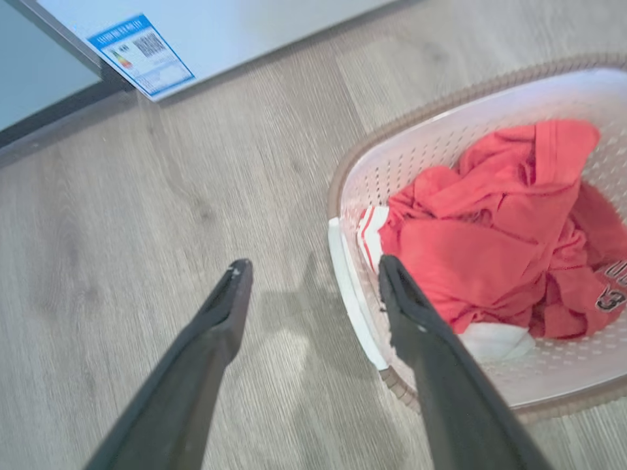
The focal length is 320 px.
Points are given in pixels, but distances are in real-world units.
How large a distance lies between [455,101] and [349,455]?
384mm

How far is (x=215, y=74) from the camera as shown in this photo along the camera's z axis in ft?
1.430

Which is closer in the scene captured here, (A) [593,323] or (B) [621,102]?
(B) [621,102]

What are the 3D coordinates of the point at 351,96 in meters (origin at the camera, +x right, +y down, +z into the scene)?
(0.052, -0.186, 0.426)

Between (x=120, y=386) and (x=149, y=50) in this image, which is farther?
(x=120, y=386)

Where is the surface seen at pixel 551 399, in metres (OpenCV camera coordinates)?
(0.176, 0.123, 0.228)

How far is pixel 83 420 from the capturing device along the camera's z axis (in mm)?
433

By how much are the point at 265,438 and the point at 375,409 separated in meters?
0.135

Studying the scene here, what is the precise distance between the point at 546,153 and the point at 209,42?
38.2 centimetres

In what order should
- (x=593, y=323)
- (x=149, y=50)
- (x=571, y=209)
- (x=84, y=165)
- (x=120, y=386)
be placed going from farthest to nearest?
(x=84, y=165) → (x=120, y=386) → (x=149, y=50) → (x=571, y=209) → (x=593, y=323)

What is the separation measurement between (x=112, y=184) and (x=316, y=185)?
1.013ft

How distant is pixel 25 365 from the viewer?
1.528 feet

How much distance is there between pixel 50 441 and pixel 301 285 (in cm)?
41.2

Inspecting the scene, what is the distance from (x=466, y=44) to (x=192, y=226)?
44.3 cm

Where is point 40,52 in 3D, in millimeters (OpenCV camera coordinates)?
(-290, -193, 331)

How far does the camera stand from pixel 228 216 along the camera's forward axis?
43.5cm

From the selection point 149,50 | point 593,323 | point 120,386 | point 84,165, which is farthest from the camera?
point 84,165

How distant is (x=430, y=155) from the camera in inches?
11.67

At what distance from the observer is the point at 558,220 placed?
290 millimetres

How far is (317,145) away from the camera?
42.4 centimetres

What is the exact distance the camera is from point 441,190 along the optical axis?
12.20 inches

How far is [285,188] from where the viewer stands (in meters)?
0.424

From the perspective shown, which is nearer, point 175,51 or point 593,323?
point 593,323
